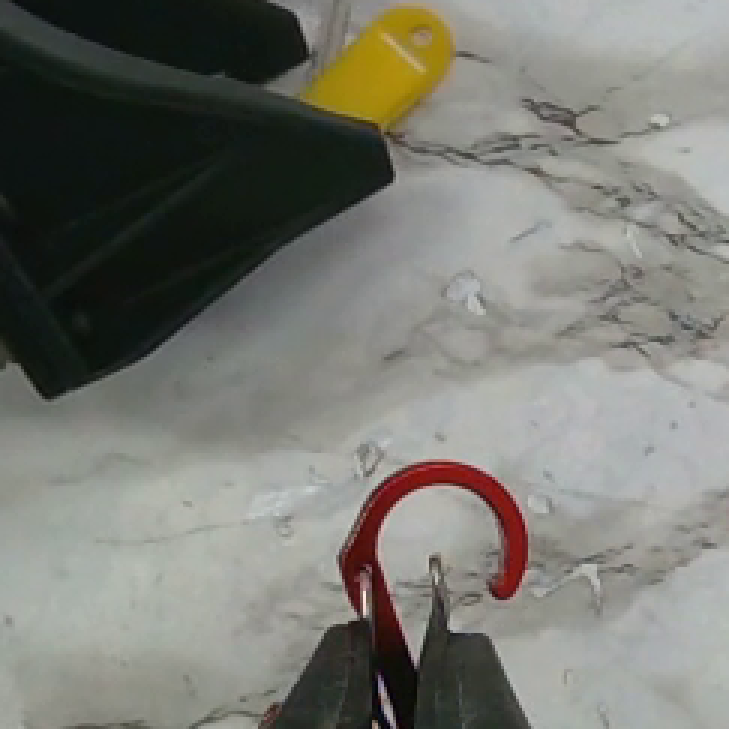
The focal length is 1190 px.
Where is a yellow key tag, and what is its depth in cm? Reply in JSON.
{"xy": [391, 64], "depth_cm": 28.0}
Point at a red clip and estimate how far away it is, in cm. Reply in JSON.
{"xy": [385, 643], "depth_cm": 13.5}
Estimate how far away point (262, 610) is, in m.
0.277
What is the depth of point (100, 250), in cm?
22.7
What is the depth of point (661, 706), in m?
0.260
